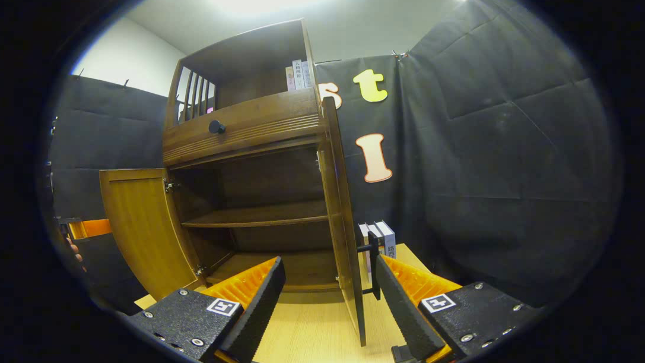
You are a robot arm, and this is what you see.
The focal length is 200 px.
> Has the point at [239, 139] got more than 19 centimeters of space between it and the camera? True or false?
True
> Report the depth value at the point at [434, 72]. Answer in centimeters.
Somewhere near 75.1 centimeters.
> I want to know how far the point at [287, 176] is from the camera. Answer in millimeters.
Looks like 815 millimeters.
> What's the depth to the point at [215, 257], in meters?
I'd estimate 0.690 meters.
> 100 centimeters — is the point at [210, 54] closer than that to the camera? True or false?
True
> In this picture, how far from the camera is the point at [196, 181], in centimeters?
Depth: 65.7 centimeters.
